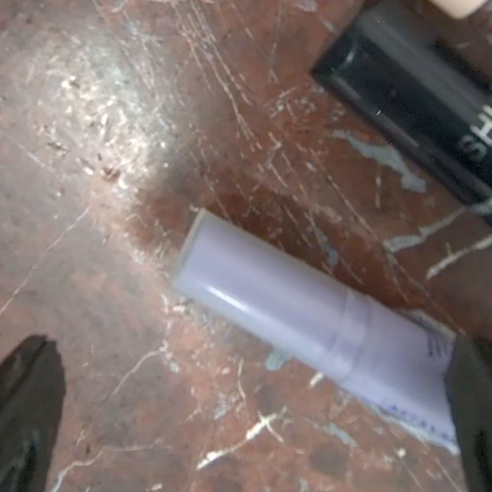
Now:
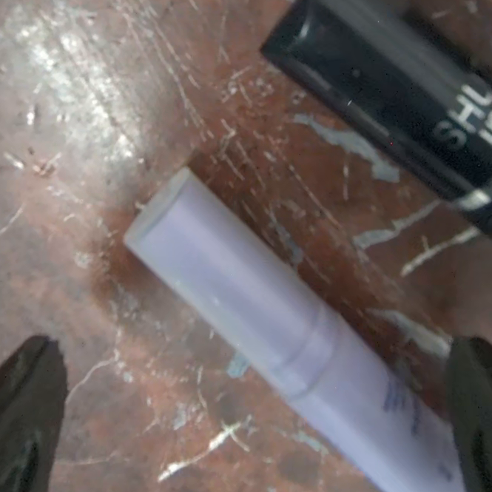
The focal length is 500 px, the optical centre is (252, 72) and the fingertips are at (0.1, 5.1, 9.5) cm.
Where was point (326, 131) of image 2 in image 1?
[361, 145]
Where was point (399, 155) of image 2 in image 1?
[428, 165]
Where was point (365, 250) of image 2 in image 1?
[394, 254]
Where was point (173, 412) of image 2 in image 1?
[214, 402]
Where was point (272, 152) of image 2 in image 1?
[313, 162]
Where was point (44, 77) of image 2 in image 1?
[116, 92]
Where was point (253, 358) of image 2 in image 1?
[291, 351]
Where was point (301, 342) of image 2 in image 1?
[334, 334]
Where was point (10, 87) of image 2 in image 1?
[86, 100]
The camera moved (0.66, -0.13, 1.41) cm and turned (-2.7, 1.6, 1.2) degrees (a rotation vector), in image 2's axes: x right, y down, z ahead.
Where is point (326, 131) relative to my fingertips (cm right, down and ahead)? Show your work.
Same point in image 1: (361, 145)
Lens distortion: small
Without the rotation = (361, 145) rotated by (2.7, -1.6, -1.2) degrees = (347, 119)
Disparity in x = 347 - 326 = 21 px
Pixels from centre = 347 - 252 = 95 px
Depth = (focal length × move right - pixels from centre × move ahead) / disparity = (500 × 0.66 - 95 × 1.41) / 21 = (330 - 133.95) / 21 = 196.05 / 21 = 9.3 cm
Right of the camera = (x - centre x) × depth / focal length = (326 - 252) × 9.3 / 500 = 1.4 cm
Down from the camera = (y - centre y) × depth / focal length = (131 - 72) × 9.3 / 500 = 1.1 cm
From the fingertips = (right, down, depth) - fingertips = (1.4, 1.1, 9.3) - (0.1, 5.1, 9.5) = (1.3, -4.0, -0.2) cm
Between the fingers? no
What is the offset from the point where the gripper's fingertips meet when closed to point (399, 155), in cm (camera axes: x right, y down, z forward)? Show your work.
Same point in image 1: (428, 165)
Lens distortion: small, but non-square pixels can throw off triangulation
Estimated depth ≈ 7.5 cm
Right of the camera = (x - centre x) × depth / focal length = (399 - 252) × 7.5 / 500 = 2.2 cm
Down from the camera = (y - centre y) × depth / focal length = (155 - 72) × 7.5 / 500 = 1.2 cm
From the fingertips = (right, down, depth) - fingertips = (2.2, 1.2, 7.5) - (0.1, 5.1, 9.5) = (2.1, -3.9, -2.0) cm
Between the fingers? no
